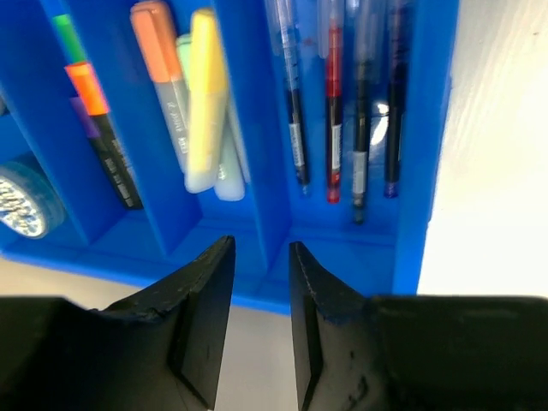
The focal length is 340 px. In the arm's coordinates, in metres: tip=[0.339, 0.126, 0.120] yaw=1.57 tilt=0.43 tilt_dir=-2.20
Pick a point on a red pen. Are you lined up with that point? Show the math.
Red pen: at (330, 46)
Spot straight below the gripper: (319, 148)
Offset right in the image ≈ 0.002 m
Offset up in the image ≈ 0.064 m
Image right, in the arm's axes = (cos(yaw), sin(yaw)) = (cos(1.57), sin(1.57)) = (0.001, 1.000)
Image up, in the arm's axes = (-sin(yaw), cos(yaw)) = (-1.000, 0.001)
Move = offset right · image right + offset up · image up = 0.002 · (0.001, 1.000) + 0.064 · (-1.000, 0.001) = (-0.064, 0.002) m
Goal = tip + move = (0.339, 0.126) + (-0.064, 0.002) = (0.275, 0.128) m
Distance to move = √((-0.064)² + 0.002²) = 0.064 m
Lined up (within 0.02 m)? 0.064 ≥ 0.02, so no
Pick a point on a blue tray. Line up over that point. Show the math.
Blue tray: at (107, 241)
Spot straight below the gripper: (319, 148)
Offset right in the image ≈ -0.164 m
Offset up in the image ≈ -0.090 m
Image right, in the arm's axes = (cos(yaw), sin(yaw)) = (cos(1.57), sin(1.57)) = (0.001, 1.000)
Image up, in the arm's axes = (-sin(yaw), cos(yaw)) = (-1.000, 0.001)
Move = offset right · image right + offset up · image up = -0.164 · (0.001, 1.000) + (-0.090) · (-1.000, 0.001) = (0.090, -0.164) m
Goal = tip + move = (0.339, 0.126) + (0.090, -0.164) = (0.429, -0.038) m
Distance to move = √(0.090² + (-0.164)²) = 0.187 m
Lined up to begin with (within 0.02 m)? 0.187 ≥ 0.02, so no
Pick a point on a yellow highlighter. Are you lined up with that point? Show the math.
Yellow highlighter: at (208, 86)
Spot straight below the gripper: (319, 148)
Offset right in the image ≈ -0.057 m
Offset up in the image ≈ 0.047 m
Image right, in the arm's axes = (cos(yaw), sin(yaw)) = (cos(1.57), sin(1.57)) = (0.001, 1.000)
Image up, in the arm's axes = (-sin(yaw), cos(yaw)) = (-1.000, 0.001)
Move = offset right · image right + offset up · image up = -0.057 · (0.001, 1.000) + 0.047 · (-1.000, 0.001) = (-0.047, -0.057) m
Goal = tip + move = (0.339, 0.126) + (-0.047, -0.057) = (0.292, 0.069) m
Distance to move = √((-0.047)² + (-0.057)²) = 0.074 m
Lined up (within 0.02 m)? 0.074 ≥ 0.02, so no
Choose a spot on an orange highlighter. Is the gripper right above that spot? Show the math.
Orange highlighter: at (107, 147)
Spot straight below the gripper: (319, 148)
Offset right in the image ≈ -0.167 m
Offset up in the image ≈ -0.017 m
Image right, in the arm's axes = (cos(yaw), sin(yaw)) = (cos(1.57), sin(1.57)) = (0.001, 1.000)
Image up, in the arm's axes = (-sin(yaw), cos(yaw)) = (-1.000, 0.001)
Move = offset right · image right + offset up · image up = -0.167 · (0.001, 1.000) + (-0.017) · (-1.000, 0.001) = (0.017, -0.167) m
Goal = tip + move = (0.339, 0.126) + (0.017, -0.167) = (0.356, -0.041) m
Distance to move = √(0.017² + (-0.167)²) = 0.168 m
Lined up (within 0.02 m)? 0.168 ≥ 0.02, so no
